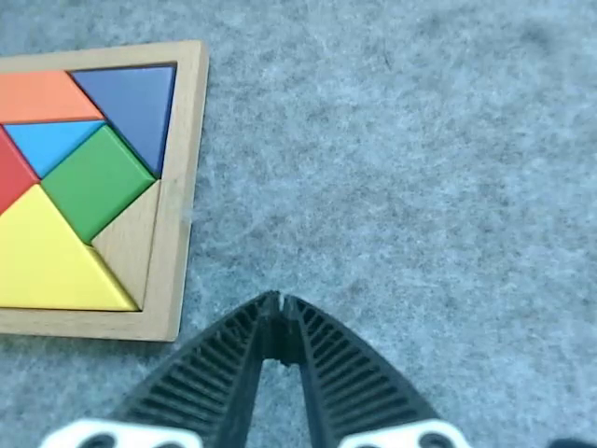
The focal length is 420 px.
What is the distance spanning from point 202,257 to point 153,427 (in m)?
0.083

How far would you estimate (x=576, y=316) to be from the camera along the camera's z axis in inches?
5.19

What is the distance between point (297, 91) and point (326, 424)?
126 millimetres

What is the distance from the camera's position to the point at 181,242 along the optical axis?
153 mm

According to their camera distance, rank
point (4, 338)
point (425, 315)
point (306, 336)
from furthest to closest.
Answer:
point (4, 338) > point (425, 315) > point (306, 336)

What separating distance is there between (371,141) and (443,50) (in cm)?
4.6

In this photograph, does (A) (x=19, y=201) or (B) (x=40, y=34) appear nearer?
(A) (x=19, y=201)

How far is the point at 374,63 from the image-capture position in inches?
6.51

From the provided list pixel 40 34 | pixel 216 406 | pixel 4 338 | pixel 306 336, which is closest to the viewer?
pixel 216 406

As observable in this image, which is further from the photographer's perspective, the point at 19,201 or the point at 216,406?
the point at 19,201

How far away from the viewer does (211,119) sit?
0.564 feet

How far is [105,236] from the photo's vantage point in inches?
6.15

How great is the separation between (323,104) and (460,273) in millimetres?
81

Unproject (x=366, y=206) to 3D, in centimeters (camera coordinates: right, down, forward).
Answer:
(2.0, -0.6, 15.1)

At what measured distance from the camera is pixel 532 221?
141mm

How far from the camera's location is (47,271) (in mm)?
155

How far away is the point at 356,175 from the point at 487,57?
67 millimetres

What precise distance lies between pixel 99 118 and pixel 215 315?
0.093m

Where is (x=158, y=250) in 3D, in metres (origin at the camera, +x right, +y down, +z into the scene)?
(-0.054, 0.009, 0.152)

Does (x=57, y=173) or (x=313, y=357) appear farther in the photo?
(x=57, y=173)

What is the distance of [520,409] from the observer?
127 millimetres

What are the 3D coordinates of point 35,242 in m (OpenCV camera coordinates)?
(-0.103, 0.007, 0.159)

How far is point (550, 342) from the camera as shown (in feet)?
0.430
